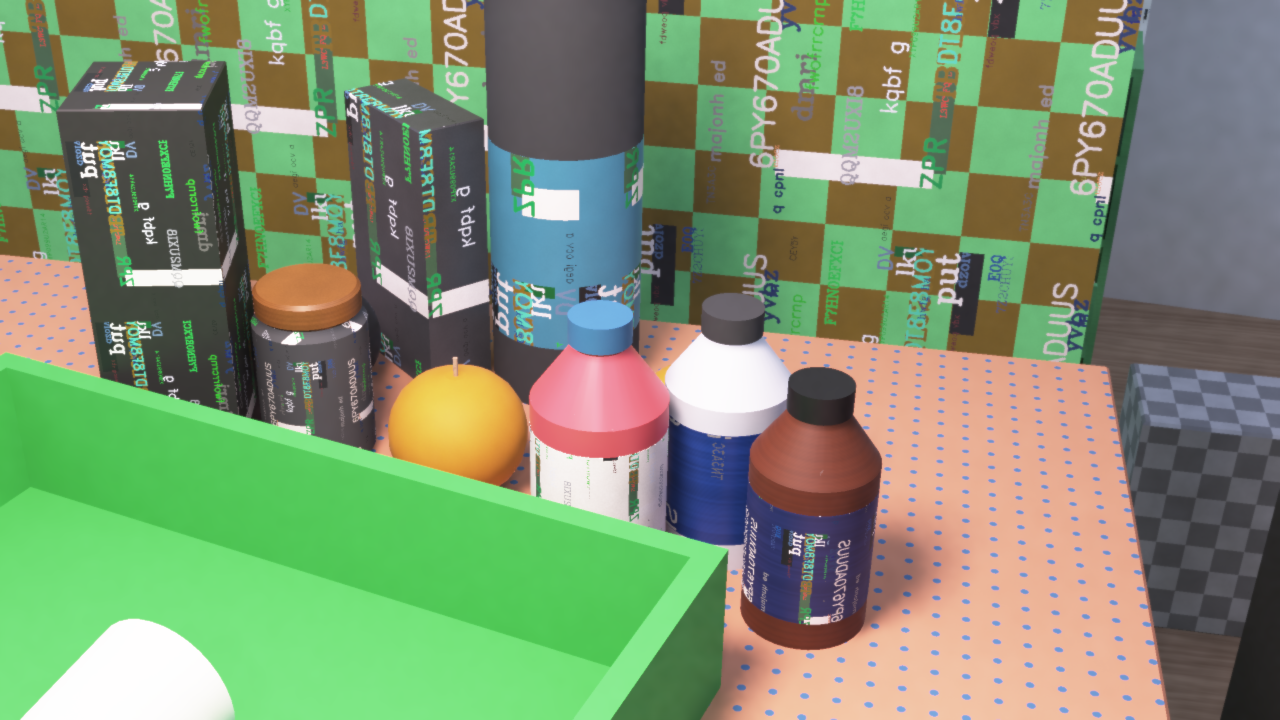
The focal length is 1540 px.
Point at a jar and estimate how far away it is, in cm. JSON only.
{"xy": [314, 353], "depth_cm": 79.6}
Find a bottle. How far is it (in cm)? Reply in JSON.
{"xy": [810, 517], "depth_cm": 67.9}
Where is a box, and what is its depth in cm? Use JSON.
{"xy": [162, 229], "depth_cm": 74.1}
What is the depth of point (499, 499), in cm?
68.4
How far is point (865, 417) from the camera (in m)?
0.903
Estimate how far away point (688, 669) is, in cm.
63.8
